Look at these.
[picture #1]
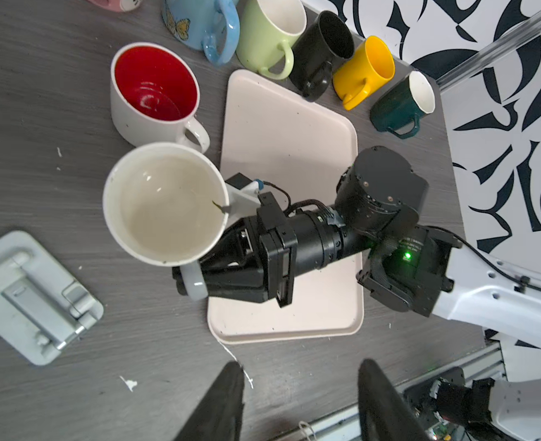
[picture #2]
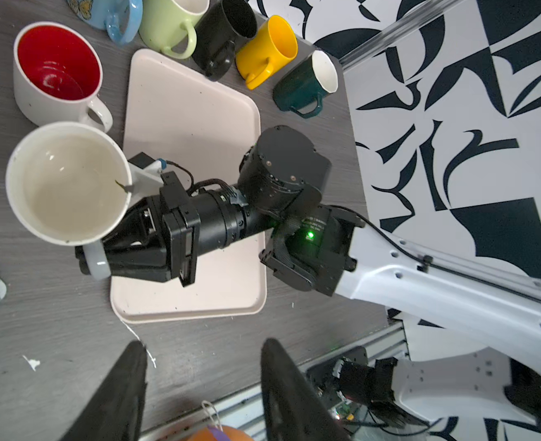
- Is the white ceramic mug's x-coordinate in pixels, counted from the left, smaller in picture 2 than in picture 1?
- Yes.
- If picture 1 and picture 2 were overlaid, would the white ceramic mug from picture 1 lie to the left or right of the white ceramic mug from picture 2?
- Right.
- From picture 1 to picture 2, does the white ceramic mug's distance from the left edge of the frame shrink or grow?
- Shrink.
